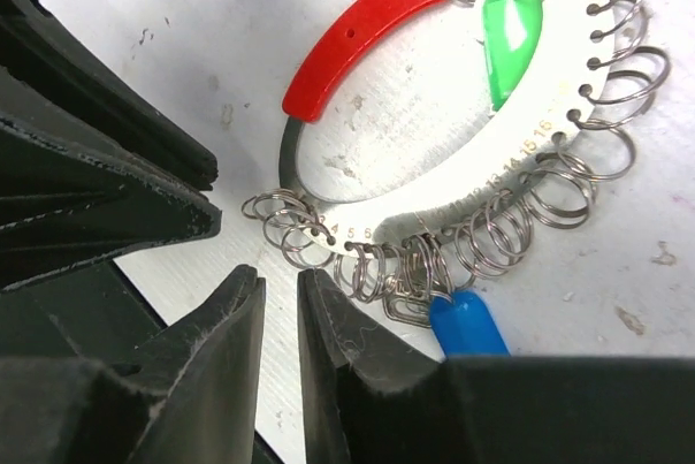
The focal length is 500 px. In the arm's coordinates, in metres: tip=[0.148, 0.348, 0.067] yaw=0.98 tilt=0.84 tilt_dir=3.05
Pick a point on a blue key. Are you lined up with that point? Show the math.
Blue key: pixel (463, 324)
Spot straight below the gripper: (355, 236)
Error right in the picture ~ 0.045 m
Error up in the picture ~ -0.026 m
Picture right, in the arm's axes = (cos(yaw), sin(yaw)) = (cos(0.98), sin(0.98)) = (0.557, 0.830)
Picture up, in the arm's axes = (-sin(yaw), cos(yaw)) = (-0.830, 0.557)
Move = error right * picture right + error up * picture up = 0.045 * (0.557, 0.830) + (-0.026) * (-0.830, 0.557) = (0.047, 0.023) m
Target = tip + move = (0.148, 0.348) + (0.047, 0.023) = (0.195, 0.371) m
Distance to move = sqrt(0.047**2 + 0.023**2) = 0.052 m
Lined up (within 0.02 m)? 0.052 >= 0.02, so no
